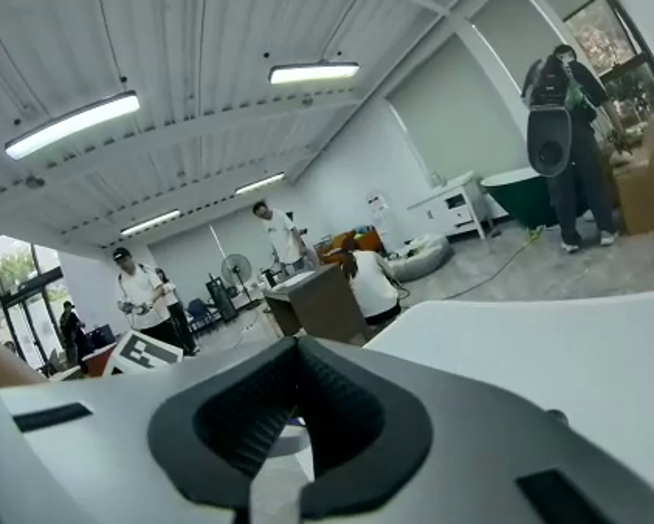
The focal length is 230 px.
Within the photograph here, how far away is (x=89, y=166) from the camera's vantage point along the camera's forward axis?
1559 mm

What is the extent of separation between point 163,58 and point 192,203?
3.23 metres

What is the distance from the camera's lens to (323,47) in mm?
1943

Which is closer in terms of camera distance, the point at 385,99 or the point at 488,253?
the point at 488,253

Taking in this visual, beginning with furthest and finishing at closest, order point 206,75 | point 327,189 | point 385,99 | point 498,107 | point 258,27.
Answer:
point 327,189
point 385,99
point 498,107
point 206,75
point 258,27

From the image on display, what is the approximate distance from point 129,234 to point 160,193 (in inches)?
49.20

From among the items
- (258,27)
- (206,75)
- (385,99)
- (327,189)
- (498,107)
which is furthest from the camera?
(327,189)

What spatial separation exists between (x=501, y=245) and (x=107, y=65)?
154.38 inches

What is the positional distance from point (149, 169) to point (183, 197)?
109.5cm

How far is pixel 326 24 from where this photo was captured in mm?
1614

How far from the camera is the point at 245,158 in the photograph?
3.83 meters

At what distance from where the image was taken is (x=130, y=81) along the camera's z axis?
3.845 feet

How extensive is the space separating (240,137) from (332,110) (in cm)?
167.6

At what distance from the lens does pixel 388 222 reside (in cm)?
426.9

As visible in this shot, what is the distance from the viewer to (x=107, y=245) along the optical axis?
148.55 inches

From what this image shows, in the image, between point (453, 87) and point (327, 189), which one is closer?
point (453, 87)

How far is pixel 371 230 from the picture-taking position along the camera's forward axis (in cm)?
453.0

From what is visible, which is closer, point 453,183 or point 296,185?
point 453,183

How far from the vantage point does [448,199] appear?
9.191ft

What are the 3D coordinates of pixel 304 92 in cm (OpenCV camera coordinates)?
(-26.7, -228.6, 266.2)

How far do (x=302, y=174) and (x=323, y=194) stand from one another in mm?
746

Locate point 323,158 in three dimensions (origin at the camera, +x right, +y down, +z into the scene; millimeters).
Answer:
(-57, -2205, 4714)

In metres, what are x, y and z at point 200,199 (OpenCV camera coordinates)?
(-2.484, -1.199, 4.094)
